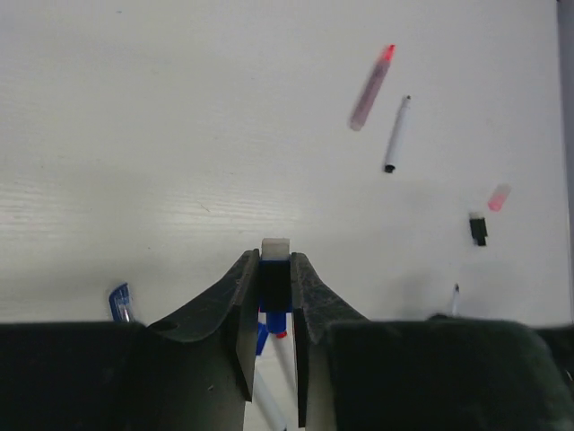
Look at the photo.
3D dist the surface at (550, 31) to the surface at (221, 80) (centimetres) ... 56.1
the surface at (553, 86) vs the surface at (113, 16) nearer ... surface at (113, 16)
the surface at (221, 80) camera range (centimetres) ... 26.0
